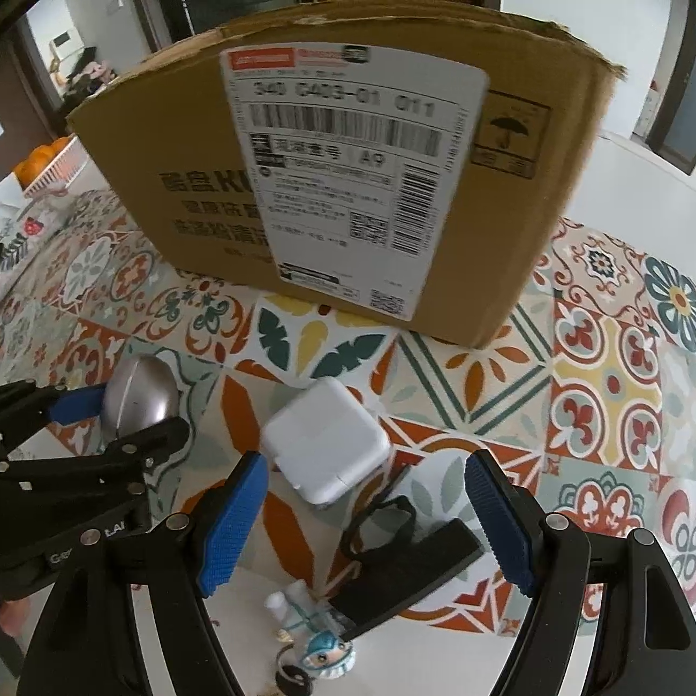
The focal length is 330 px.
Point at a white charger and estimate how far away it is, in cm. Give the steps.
Position in the image: (324, 440)
Edges: (291, 401), (357, 483)
Span in pixels = √((357 - 291)² + (483 - 401)²) = 105 px
True span ≈ 4.5 cm
Depth = focal length × true span / span in pixels = 330 × 4.5 / 105 = 14.1 cm
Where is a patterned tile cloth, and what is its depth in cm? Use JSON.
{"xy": [624, 395], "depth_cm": 16.0}
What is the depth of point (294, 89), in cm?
6.6
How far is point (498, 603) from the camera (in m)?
0.12
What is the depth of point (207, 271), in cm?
19.7
